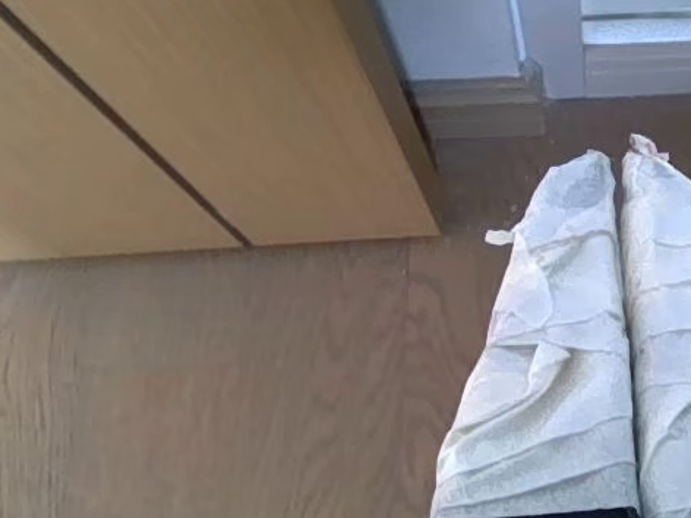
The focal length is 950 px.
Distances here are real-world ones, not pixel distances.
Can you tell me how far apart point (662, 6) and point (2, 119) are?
0.47 meters

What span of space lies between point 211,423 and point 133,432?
6.1cm

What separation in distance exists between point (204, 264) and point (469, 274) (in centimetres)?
21.6

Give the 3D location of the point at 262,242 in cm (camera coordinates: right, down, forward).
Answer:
(-6.1, -1.4, 77.9)

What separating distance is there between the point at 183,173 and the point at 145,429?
0.749 ft

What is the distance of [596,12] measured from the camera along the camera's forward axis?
729 millimetres

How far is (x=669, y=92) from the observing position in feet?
2.49

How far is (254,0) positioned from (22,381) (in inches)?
18.19

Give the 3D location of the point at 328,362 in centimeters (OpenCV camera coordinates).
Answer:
(-0.9, 7.9, 75.6)

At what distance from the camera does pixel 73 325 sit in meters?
0.82

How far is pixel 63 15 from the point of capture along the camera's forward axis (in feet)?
1.58

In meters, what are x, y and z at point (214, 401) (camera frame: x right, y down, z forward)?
(-0.096, 0.109, 0.768)

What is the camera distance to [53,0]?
472 mm

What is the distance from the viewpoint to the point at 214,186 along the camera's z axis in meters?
0.67

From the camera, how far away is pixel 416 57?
0.71m

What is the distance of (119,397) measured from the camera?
0.79 m

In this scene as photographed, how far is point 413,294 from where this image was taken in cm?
75.8

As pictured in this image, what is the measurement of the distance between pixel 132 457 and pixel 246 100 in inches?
13.34
